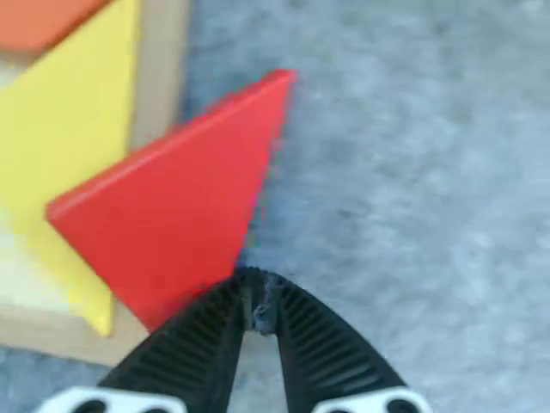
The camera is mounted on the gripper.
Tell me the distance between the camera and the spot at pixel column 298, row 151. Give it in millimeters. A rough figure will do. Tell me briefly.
Looks like 123 millimeters.
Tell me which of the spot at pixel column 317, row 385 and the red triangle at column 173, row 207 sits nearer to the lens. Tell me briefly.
I'd say the spot at pixel column 317, row 385.
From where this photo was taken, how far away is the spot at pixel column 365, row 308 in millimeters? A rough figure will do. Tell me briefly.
132 millimeters or so.
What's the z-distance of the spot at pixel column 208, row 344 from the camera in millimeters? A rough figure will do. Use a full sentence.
The camera is 93 millimeters from the spot at pixel column 208, row 344.
